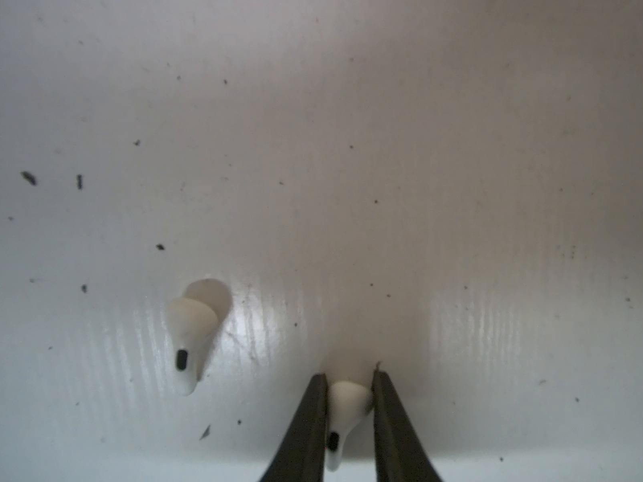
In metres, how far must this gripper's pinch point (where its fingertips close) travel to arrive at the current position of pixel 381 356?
0.016

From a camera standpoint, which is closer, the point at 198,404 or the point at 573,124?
the point at 573,124

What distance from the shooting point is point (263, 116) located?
0.280ft

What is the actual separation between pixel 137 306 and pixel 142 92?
0.064 m

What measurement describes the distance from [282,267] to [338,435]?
0.054m

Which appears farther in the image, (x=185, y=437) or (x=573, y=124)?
(x=185, y=437)

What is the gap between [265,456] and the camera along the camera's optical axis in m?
0.106

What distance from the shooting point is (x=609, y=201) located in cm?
7.9

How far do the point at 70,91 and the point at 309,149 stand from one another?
7.3 cm

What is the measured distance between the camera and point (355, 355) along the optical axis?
0.097 meters

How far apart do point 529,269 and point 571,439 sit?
64 millimetres

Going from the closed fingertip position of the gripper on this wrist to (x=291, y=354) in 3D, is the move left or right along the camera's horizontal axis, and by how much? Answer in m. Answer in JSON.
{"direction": "left", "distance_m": 0.019}

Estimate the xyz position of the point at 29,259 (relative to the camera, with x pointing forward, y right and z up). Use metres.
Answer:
(0.099, -0.094, -0.005)

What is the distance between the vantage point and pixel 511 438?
9.6 centimetres

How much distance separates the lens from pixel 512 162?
81mm

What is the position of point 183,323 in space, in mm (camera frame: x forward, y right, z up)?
(86, -40, -23)

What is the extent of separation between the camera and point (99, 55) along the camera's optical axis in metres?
0.087

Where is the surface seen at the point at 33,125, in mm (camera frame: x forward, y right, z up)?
(92, -87, 33)

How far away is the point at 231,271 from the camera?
95 mm

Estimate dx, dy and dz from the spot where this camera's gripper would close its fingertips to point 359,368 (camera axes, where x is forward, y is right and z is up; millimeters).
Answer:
(3, 5, 5)

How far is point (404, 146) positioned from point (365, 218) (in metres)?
0.025

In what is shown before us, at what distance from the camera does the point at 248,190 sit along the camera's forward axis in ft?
0.293

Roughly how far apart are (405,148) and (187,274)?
81mm

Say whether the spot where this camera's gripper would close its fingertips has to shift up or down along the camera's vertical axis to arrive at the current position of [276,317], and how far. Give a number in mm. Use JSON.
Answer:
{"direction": "up", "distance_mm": 23}
